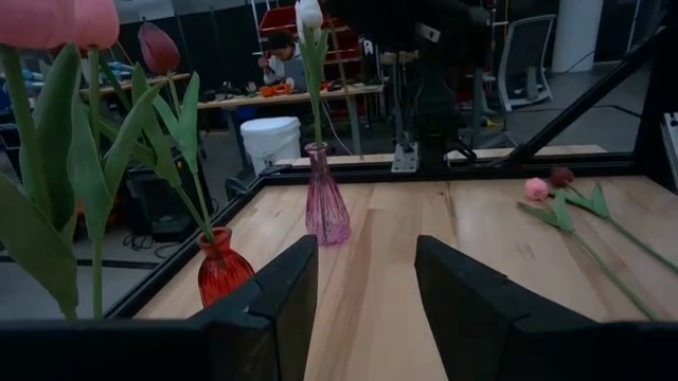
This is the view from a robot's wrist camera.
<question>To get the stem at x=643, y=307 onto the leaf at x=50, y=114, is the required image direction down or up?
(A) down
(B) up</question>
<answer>(B) up</answer>
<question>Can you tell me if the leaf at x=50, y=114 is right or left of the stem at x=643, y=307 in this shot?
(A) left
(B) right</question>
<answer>(A) left</answer>
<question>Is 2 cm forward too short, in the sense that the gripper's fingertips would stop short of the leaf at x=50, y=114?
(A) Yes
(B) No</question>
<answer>(A) Yes</answer>
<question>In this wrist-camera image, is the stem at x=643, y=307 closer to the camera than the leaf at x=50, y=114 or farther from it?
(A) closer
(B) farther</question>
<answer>(B) farther</answer>
